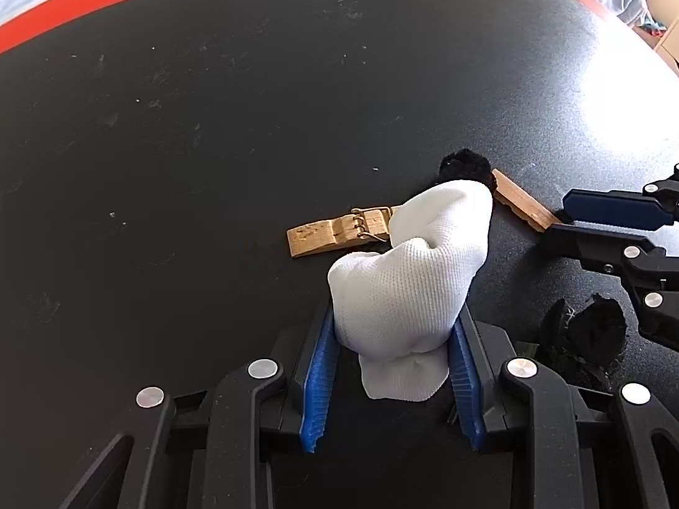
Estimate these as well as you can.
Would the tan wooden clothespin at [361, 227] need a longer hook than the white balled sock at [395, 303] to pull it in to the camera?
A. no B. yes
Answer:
B.
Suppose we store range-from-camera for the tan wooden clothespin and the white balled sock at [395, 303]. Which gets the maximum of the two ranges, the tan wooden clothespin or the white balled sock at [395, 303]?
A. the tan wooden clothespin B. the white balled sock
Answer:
A.
